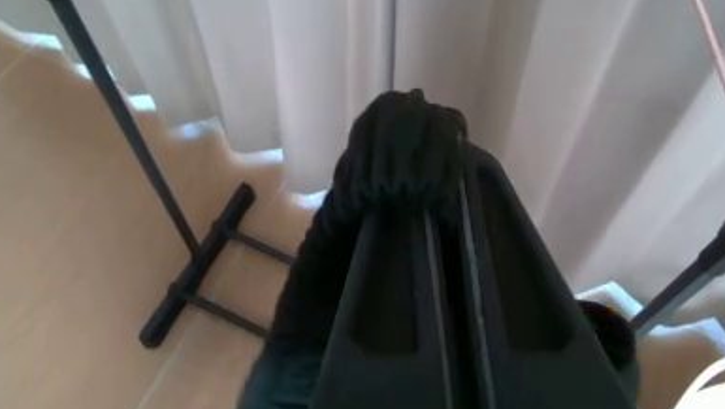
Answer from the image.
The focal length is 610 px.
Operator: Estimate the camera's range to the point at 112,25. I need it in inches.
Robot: 51.1 inches from the camera.
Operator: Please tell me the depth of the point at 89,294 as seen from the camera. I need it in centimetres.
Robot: Estimated at 132.3 centimetres.
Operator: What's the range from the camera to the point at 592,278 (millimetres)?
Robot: Around 1222 millimetres.
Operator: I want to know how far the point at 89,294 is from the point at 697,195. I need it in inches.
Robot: Best guess: 47.2 inches.
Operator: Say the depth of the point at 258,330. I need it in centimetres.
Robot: Estimated at 126.1 centimetres.
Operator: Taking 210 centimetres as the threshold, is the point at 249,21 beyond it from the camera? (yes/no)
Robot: No
